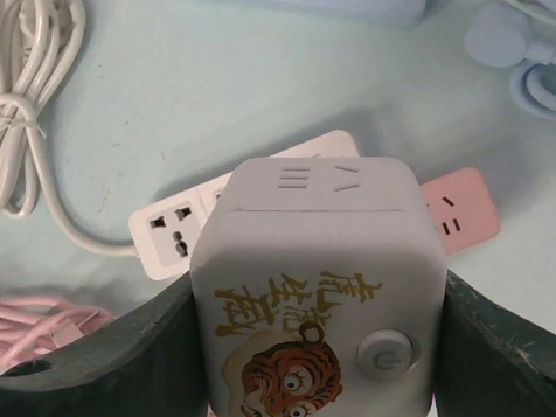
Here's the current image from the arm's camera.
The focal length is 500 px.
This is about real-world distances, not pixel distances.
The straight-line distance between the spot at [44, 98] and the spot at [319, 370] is 328 mm.
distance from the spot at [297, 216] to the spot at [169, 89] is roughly 270 mm
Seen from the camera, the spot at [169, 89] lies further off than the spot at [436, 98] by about 49 mm.
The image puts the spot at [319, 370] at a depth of 111 mm.
